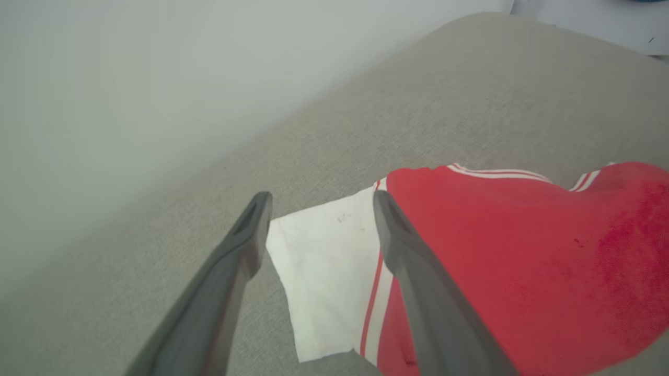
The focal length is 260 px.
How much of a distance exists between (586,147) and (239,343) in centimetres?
39.9

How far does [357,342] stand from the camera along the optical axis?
0.192 metres

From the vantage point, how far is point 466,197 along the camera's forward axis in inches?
8.88

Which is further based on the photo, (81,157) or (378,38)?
(378,38)

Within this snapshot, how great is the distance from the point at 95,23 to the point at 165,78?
3.80 inches

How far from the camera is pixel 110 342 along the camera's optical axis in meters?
0.216

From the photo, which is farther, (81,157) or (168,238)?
(81,157)

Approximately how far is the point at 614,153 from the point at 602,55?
23.8 centimetres

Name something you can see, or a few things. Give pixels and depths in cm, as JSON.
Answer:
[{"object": "garment", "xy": [497, 251], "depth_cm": 19.0}]

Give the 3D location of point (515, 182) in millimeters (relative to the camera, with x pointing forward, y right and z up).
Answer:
(235, 167, -3)

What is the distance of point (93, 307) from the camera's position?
9.44 inches

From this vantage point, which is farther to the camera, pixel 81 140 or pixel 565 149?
pixel 81 140

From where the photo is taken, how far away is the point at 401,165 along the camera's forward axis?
0.937ft

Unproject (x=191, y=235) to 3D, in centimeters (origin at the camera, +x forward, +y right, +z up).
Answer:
(27.4, -15.4, -6.0)

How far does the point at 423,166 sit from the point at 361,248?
11.6cm

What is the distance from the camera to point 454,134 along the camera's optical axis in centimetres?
30.5

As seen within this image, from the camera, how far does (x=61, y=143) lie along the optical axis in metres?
0.330

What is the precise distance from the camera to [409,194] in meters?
0.239
